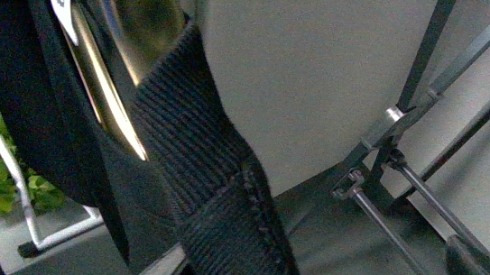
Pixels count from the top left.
| required vertical gripper shift to the ribbed collar located at (226, 227), wrist frame | up 2.4 centimetres |
| the ribbed collar located at (226, 227) left/right from fingers | left 2.2 centimetres |
